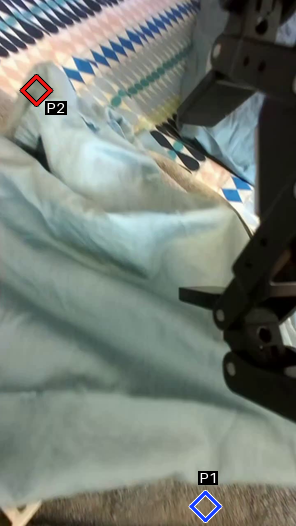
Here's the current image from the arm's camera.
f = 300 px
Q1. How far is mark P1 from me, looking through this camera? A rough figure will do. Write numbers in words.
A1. Twenty-one centimetres.

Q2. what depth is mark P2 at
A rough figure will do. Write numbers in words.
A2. Twenty-nine centimetres.

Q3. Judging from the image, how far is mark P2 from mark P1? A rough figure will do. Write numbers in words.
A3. Thirty-eight centimetres.

